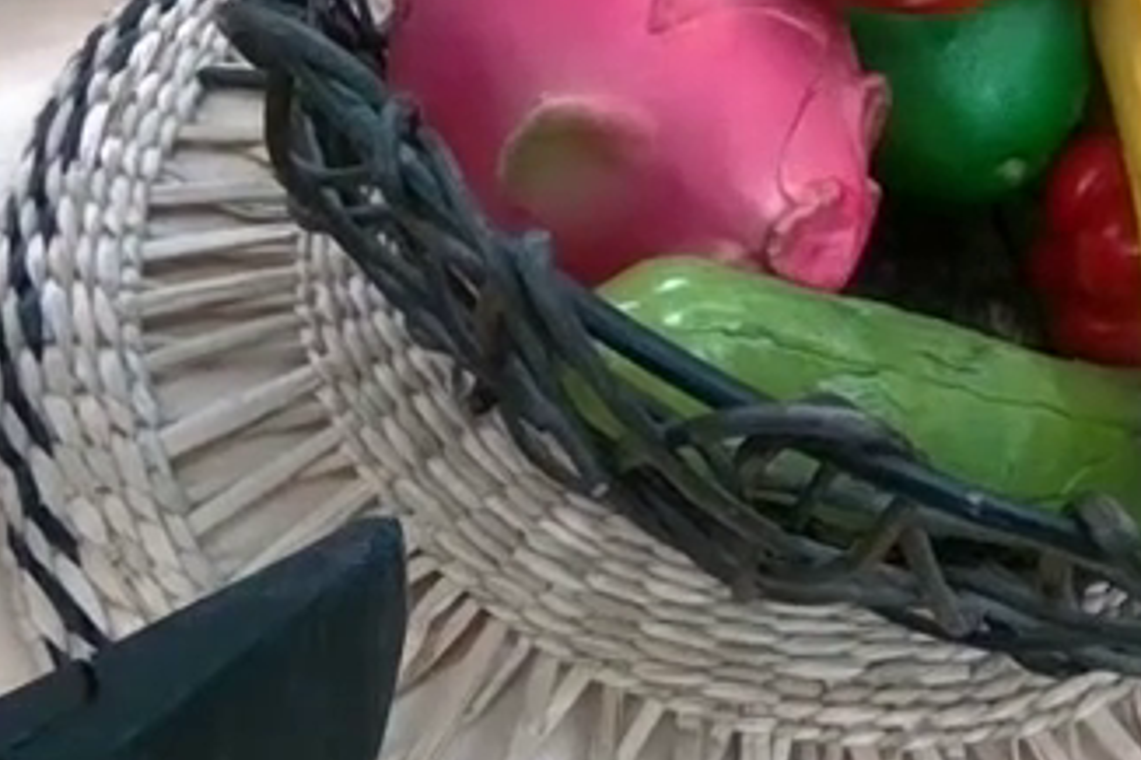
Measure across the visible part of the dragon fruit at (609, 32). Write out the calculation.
Physical size ≈ 7.7 cm
Edges: (389, 36), (844, 28)
Size in pixels = √((844 - 389)² + (36 - 28)²) = 455 px
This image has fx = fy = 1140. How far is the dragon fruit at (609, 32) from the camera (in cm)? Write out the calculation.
Depth = focal length × physical size / size in pixels = 1140 × 7.7 / 455 = 19.3 cm
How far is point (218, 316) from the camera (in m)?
0.25
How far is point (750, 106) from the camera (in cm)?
18.1
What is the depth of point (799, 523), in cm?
15.3
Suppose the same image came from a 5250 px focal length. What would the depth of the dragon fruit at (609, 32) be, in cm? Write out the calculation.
Depth = focal length × physical size / size in pixels = 5250 × 7.7 / 455 = 88.8 cm
